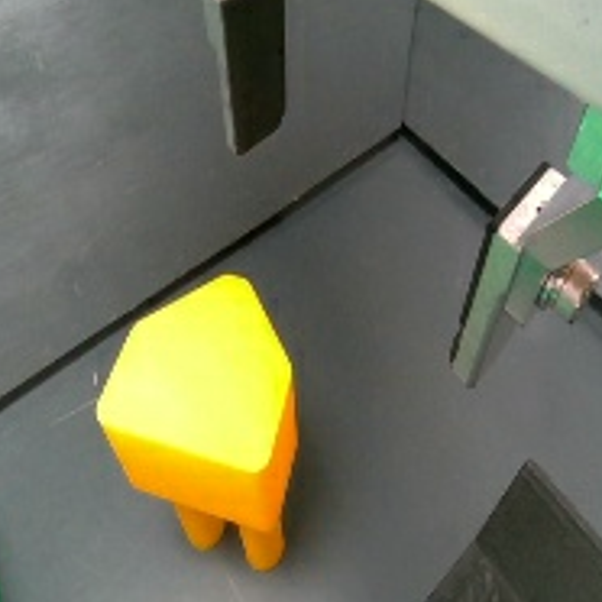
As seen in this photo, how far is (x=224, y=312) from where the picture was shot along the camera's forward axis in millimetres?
194

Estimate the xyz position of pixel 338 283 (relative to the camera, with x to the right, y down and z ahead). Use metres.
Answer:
(0.025, -0.008, 0.333)

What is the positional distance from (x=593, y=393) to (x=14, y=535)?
1.050 ft

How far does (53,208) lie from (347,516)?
212 mm

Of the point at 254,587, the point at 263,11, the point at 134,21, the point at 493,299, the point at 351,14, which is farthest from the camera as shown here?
the point at 351,14

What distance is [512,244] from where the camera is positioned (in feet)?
0.34

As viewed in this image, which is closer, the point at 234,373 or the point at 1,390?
the point at 234,373

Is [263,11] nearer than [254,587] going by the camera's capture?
Yes

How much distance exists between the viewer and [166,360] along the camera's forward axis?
0.602 ft

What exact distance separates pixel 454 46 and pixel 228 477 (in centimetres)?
30.7

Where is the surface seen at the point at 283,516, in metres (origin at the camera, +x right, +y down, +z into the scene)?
(-0.009, 0.083, 0.257)

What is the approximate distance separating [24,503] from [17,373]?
0.06 m

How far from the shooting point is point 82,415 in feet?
0.96

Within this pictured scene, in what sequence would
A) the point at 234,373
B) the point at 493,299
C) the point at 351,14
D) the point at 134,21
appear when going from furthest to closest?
1. the point at 351,14
2. the point at 134,21
3. the point at 234,373
4. the point at 493,299

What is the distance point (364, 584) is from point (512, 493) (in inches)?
3.03

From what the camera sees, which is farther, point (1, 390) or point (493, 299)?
point (1, 390)

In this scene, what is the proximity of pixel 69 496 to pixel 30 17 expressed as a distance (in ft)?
0.66

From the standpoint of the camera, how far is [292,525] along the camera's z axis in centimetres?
25.4

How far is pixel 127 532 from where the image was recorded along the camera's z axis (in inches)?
10.10

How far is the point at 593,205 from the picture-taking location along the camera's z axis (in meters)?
0.09

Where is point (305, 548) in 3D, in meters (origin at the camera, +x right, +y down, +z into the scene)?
(0.002, 0.092, 0.248)

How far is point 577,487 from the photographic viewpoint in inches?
10.06

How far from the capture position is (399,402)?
0.29 meters
